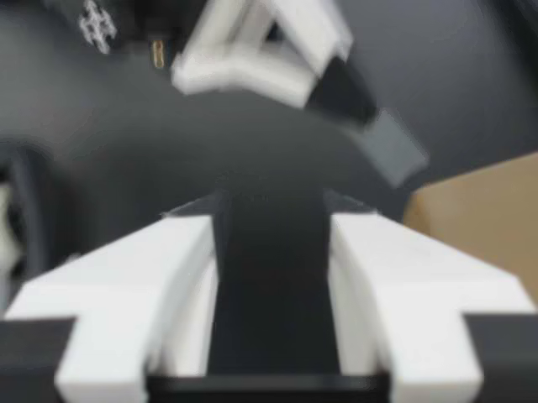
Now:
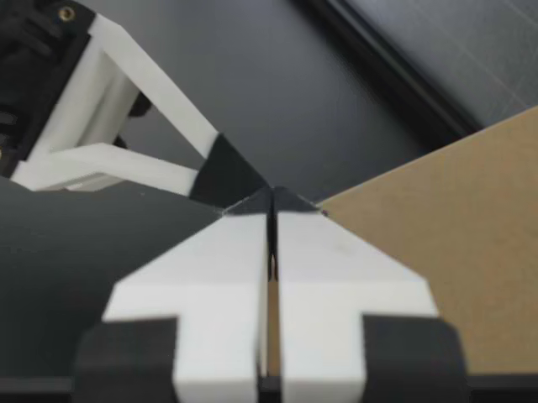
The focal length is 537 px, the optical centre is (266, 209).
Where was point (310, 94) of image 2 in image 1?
[464, 54]
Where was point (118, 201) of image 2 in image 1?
[289, 129]
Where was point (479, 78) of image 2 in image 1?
out of view
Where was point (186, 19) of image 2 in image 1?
out of view
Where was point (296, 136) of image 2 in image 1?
[445, 92]
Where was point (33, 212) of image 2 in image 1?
[223, 130]
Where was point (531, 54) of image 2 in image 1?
out of view
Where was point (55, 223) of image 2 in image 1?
[240, 141]
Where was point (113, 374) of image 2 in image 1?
on the gripper
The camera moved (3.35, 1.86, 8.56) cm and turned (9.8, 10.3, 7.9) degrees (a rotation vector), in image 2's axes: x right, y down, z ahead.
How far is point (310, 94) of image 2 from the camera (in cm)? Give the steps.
Same point in image 1: (464, 54)
Lens distortion: small
With the camera's turn undone = (464, 54) rotated by (-9.8, -10.3, -7.9) degrees = (340, 137)
Parallax in y = 137 - 94 = 43 px
Pixels from centre = 137 - 209 = -72 px
Depth = (focal length * move down - pixels from centre * move ahead) / parallax = (537 * 1.86 - (-72) * 8.56) / 43 = (998.82 - (-616.32)) / 43 = 1615.14 / 43 = 37.6 cm
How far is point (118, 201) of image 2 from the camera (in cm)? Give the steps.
Same point in image 1: (289, 129)
Lens distortion: small
With the camera's turn undone = (289, 129) rotated by (-9.8, -10.3, -7.9) degrees = (187, 225)
Parallax in x = 187 - 118 = 69 px
Pixels from centre = 187 - 266 = -79 px
Depth = (focal length * move right - pixels from centre * move ahead) / parallax = (537 * 3.35 - (-79) * 8.56) / 69 = (1798.95 - (-676.24)) / 69 = 2475.19 / 69 = 35.9 cm
